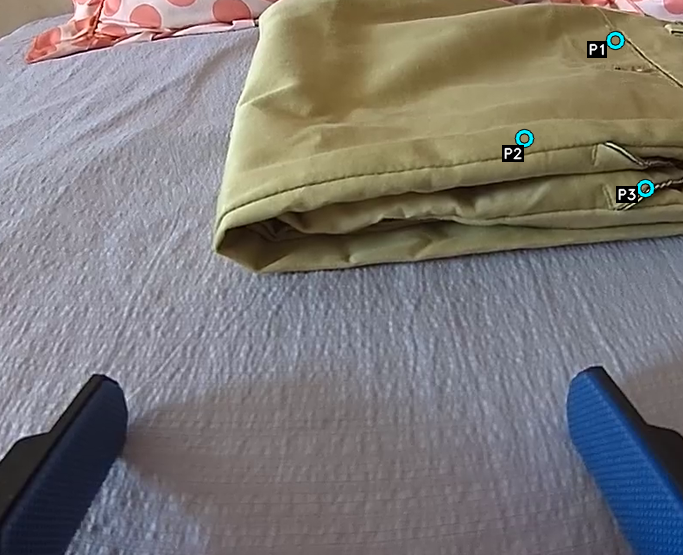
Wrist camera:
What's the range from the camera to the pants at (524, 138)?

Looks like 14.2cm.

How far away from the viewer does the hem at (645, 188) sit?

It's 14.4cm away.

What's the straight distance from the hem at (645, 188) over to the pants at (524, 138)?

Estimated: 4.4cm.

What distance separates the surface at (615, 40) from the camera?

27.5cm, roughly.

